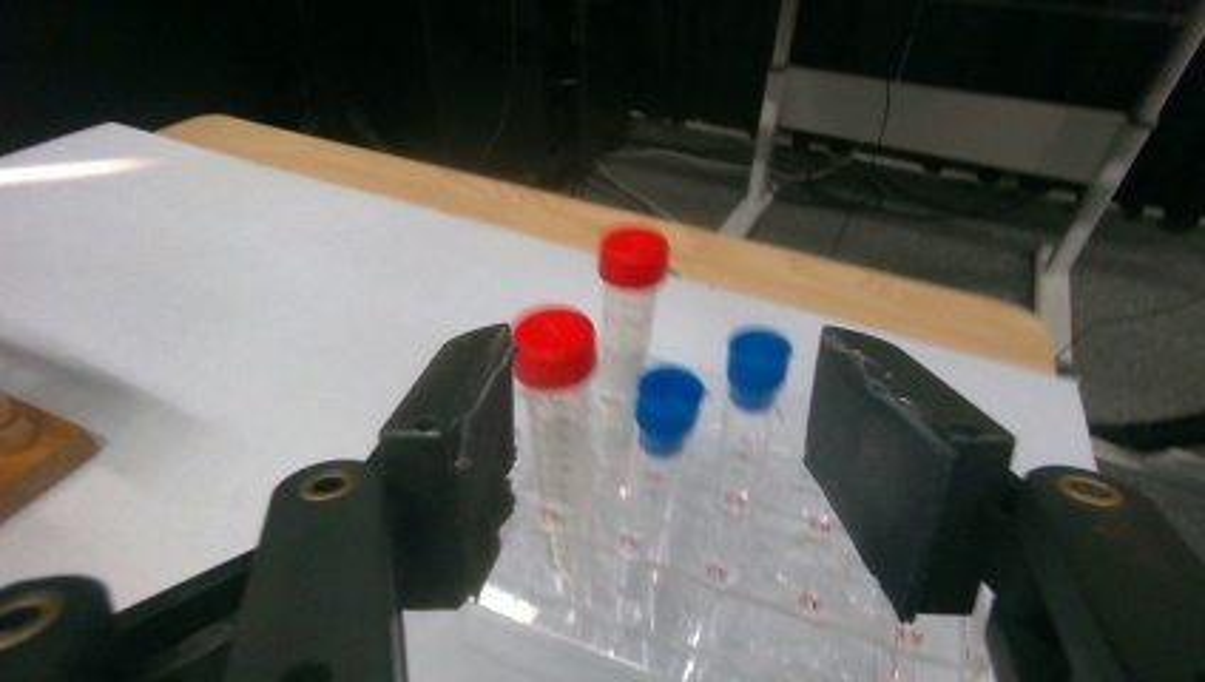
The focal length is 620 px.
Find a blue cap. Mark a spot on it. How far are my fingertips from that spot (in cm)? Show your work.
Where the fingertips would meet: pixel (650, 376), depth: about 11.2 cm
Blue cap: pixel (760, 348), depth: about 16.0 cm
Forward = object depth - fingertip depth = 16.0 - 11.2 = 4.8 cm
Right of the fingertips: about 3.2 cm
Down from the fingertips: about -0.4 cm
Distance = sqrt(forward^2 + right^2 + down^2) = sqrt(4.8^2 + 3.2^2 + (-0.4)^2) = 5.8 cm
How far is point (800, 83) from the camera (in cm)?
155.1
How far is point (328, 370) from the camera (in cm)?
32.4
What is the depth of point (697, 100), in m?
2.150
